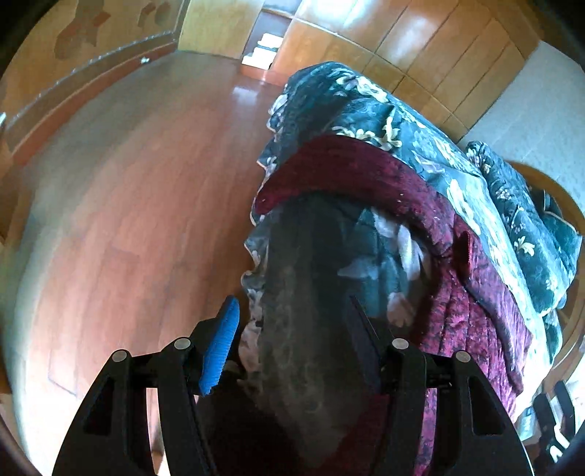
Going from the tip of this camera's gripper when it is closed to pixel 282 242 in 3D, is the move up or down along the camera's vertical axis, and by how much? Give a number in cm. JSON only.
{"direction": "up", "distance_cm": 3.8}

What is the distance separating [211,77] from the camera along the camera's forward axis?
4.548 feet

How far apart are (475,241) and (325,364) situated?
11.84 inches

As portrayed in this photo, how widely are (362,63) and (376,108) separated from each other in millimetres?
1598

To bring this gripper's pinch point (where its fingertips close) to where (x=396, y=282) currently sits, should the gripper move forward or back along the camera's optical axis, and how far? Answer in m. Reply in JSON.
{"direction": "forward", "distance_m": 0.087}

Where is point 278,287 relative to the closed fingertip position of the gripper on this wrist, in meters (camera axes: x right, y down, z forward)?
(-0.021, 0.030, 0.202)

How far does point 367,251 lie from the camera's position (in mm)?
233

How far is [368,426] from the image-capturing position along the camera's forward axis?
12.4 cm

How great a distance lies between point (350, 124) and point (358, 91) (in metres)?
0.28

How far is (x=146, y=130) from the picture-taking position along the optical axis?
0.86 m

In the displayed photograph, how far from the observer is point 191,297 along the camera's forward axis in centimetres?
60.7

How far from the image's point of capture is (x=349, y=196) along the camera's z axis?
279mm

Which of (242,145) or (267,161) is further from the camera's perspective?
(242,145)

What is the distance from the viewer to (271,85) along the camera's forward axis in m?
1.64

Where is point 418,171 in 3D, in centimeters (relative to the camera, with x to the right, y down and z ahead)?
(27.1, -15.6, 41.2)

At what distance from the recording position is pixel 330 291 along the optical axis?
0.731ft

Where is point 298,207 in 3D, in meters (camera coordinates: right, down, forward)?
(0.008, -0.059, 0.352)

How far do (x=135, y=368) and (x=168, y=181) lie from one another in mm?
893

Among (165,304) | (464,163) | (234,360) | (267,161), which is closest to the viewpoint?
(234,360)

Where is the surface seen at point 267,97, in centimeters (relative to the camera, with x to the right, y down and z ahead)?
(-19.5, -113.2, 147.0)

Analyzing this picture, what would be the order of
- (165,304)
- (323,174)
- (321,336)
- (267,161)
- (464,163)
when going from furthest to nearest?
(464,163), (267,161), (165,304), (323,174), (321,336)

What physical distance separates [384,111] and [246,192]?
613 millimetres

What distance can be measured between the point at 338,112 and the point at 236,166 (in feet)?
2.11

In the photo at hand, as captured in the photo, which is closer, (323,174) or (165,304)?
(323,174)

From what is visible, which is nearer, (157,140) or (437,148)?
(437,148)

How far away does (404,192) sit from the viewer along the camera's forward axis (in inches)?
10.36

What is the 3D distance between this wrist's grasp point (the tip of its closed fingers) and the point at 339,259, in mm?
113
